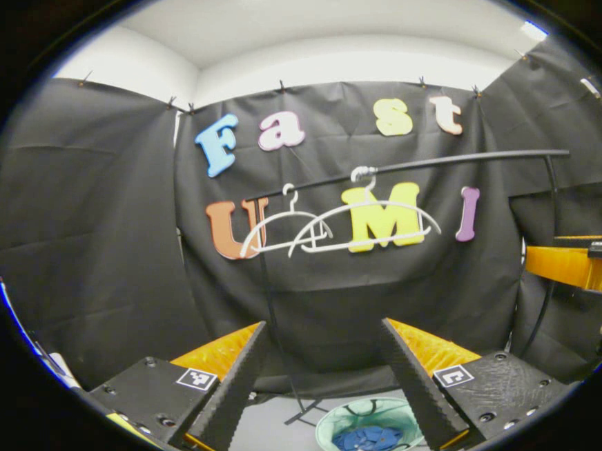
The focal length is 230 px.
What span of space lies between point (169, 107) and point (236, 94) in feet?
1.276

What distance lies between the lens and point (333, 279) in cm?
87.5

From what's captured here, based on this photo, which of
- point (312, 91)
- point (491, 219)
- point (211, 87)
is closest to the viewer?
point (491, 219)

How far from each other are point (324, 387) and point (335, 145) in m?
1.431

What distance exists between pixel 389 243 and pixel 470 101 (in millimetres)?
996

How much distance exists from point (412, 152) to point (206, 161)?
37.73 inches

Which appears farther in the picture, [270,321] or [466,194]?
[270,321]

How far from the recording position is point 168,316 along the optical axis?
760mm

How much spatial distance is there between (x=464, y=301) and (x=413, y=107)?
1069mm

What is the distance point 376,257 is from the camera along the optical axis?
84.4 centimetres

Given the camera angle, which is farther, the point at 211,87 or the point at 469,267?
the point at 211,87

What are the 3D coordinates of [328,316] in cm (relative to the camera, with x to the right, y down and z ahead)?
(11.1, 44.8, 88.1)

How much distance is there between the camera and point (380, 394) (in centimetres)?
84.6

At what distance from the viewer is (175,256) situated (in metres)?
0.881

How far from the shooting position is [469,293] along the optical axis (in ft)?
2.459

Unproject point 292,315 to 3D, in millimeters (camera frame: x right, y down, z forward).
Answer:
(-47, 454, 911)

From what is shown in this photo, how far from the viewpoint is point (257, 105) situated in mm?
945

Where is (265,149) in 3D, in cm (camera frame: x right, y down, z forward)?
(-16.7, -38.6, 93.9)

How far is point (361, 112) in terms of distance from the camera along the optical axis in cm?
86.3

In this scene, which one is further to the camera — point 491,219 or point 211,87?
point 211,87

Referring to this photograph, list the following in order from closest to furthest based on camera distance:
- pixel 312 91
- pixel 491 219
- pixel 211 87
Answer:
pixel 491 219, pixel 312 91, pixel 211 87

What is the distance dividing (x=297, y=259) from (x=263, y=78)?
118.9 cm

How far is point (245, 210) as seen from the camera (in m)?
0.955
